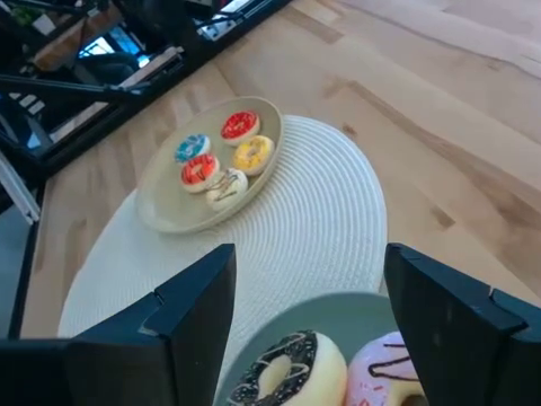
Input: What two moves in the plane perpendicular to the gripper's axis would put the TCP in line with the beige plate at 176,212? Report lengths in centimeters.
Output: left 13.4 cm and down 10.2 cm
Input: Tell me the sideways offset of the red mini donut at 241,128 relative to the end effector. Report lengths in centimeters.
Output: left 6.0 cm
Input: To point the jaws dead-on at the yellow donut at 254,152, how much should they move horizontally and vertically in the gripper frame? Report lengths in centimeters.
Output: left 4.3 cm and down 3.1 cm
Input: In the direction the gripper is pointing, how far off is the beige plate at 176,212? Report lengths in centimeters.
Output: 29.5 cm
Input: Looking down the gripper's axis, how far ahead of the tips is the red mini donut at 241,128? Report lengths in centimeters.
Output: 33.6 cm
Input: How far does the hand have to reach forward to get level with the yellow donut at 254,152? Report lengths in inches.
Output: 11.4 in
